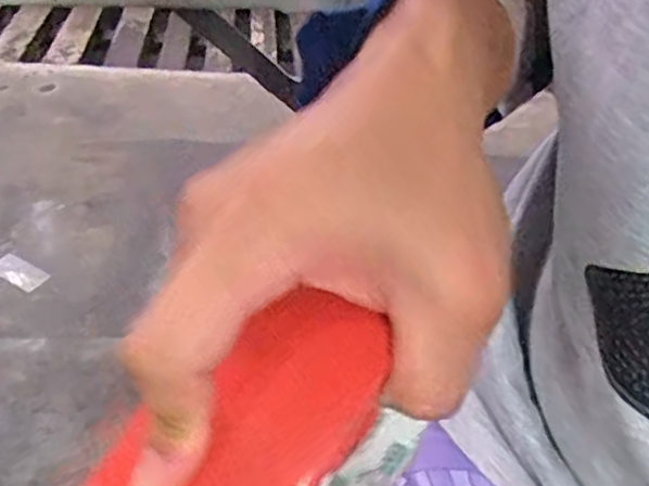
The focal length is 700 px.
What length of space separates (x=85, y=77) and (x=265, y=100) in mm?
578

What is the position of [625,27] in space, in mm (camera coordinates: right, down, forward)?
(91, -65, 214)

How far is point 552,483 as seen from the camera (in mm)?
297

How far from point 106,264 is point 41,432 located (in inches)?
14.94

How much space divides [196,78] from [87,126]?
38.3cm

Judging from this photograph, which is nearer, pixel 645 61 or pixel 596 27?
pixel 645 61

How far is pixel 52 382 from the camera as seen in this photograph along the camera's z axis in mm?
1110

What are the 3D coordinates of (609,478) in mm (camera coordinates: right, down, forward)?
(110, 91, 283)

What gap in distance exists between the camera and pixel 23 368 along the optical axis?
3.726ft

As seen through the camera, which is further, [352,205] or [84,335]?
[84,335]

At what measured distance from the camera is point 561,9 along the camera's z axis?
257 millimetres

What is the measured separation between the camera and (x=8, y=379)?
1114 mm

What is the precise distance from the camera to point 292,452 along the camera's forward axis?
0.637 ft

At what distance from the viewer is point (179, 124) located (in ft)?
6.042

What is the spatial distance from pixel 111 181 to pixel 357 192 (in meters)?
1.460

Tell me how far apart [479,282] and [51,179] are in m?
1.558

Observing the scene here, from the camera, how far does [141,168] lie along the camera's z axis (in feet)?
5.189

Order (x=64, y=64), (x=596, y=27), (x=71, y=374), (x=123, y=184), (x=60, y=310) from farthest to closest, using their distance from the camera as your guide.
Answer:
(x=64, y=64), (x=123, y=184), (x=60, y=310), (x=71, y=374), (x=596, y=27)

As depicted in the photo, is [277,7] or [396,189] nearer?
[396,189]

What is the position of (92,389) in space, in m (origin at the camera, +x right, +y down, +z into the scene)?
(-0.367, 0.232, 1.098)

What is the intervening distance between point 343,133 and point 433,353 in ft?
0.226

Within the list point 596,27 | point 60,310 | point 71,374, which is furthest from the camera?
point 60,310

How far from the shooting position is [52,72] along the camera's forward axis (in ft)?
6.782
